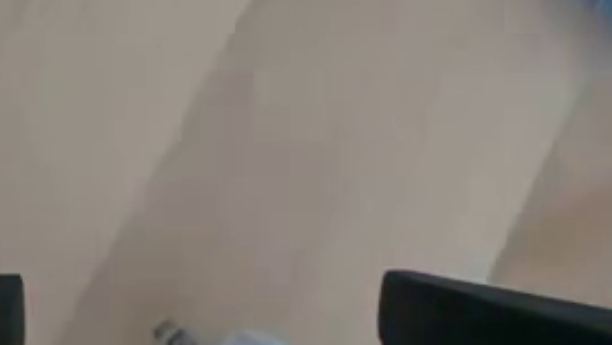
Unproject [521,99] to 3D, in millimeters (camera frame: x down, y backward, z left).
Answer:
(-20, -217, -57)

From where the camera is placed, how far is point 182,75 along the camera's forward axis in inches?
7.01

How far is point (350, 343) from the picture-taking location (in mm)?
193

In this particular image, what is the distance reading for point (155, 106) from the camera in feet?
0.574

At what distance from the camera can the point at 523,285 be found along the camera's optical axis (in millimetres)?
214

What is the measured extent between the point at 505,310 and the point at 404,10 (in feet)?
0.426

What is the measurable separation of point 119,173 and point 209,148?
0.023 metres

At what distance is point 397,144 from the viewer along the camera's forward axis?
0.659 feet

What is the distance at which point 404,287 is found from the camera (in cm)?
10.3

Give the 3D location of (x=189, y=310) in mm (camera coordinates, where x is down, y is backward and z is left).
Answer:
(34, -176, 29)

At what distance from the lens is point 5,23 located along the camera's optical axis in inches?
6.34

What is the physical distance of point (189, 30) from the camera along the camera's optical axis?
7.06 inches

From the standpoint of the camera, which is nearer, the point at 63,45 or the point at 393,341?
the point at 393,341

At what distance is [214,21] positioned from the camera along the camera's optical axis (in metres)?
0.182

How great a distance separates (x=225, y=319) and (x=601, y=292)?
0.110 m

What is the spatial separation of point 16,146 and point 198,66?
49 millimetres

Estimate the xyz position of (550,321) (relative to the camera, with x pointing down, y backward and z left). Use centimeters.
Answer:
(1.6, -8.4, -2.5)

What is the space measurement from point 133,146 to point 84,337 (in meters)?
0.047

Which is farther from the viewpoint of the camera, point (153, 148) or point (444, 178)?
point (444, 178)

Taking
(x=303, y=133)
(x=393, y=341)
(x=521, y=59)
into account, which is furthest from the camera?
(x=521, y=59)

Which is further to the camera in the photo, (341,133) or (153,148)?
(341,133)

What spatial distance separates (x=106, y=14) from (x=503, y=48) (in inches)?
4.30

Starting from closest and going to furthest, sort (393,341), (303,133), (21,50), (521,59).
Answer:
(393,341)
(21,50)
(303,133)
(521,59)
